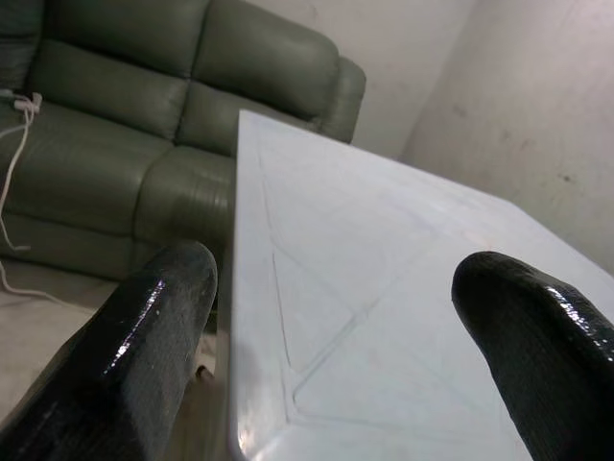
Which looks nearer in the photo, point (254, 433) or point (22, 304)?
point (254, 433)

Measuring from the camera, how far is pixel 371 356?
0.856ft

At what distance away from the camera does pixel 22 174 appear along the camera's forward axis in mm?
853

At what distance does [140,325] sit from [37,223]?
1056mm

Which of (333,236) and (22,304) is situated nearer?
(333,236)

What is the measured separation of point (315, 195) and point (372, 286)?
0.639 feet

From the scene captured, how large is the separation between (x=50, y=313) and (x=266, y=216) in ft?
2.746

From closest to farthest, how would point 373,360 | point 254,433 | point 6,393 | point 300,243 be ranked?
point 254,433 → point 373,360 → point 300,243 → point 6,393

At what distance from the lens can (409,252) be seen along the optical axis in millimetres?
458

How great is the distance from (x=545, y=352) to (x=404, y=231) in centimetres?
45.3

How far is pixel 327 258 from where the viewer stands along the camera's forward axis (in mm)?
364

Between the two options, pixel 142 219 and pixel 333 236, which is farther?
pixel 142 219

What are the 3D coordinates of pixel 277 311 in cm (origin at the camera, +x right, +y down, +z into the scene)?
(-2.4, 5.7, 26.6)

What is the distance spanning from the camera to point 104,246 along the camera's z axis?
970mm

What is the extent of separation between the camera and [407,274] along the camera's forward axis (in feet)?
1.314

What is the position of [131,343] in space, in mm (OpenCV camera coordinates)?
(-28, 18, 61)

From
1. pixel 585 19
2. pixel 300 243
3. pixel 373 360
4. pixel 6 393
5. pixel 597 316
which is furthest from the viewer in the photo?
pixel 585 19

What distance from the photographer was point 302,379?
22.0 cm

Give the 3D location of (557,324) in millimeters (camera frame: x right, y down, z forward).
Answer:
(43, 17, 68)

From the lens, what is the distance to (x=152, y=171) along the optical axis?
960 millimetres

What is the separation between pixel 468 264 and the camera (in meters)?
0.097

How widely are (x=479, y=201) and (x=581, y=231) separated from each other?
314mm
